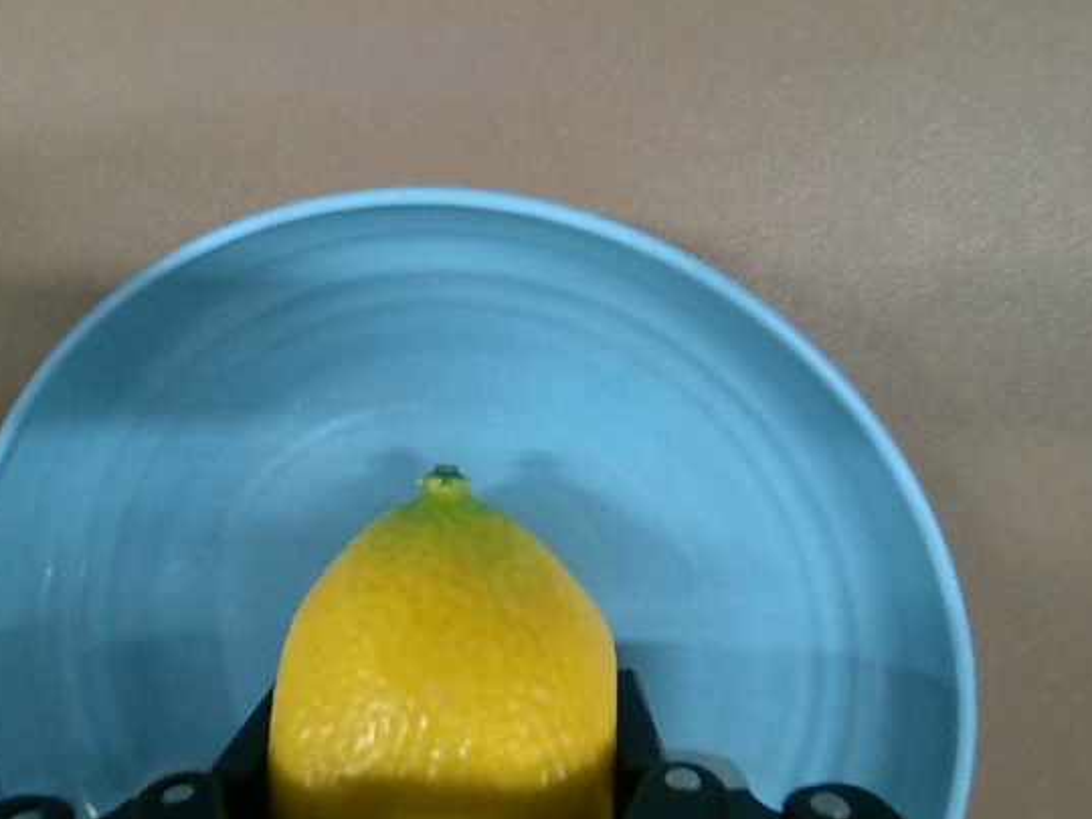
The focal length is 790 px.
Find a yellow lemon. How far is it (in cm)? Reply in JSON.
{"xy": [445, 680], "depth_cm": 10.9}
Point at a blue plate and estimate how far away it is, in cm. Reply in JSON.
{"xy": [223, 456], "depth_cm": 15.7}
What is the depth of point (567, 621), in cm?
12.1
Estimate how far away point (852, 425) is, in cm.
13.1
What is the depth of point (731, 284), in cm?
12.9
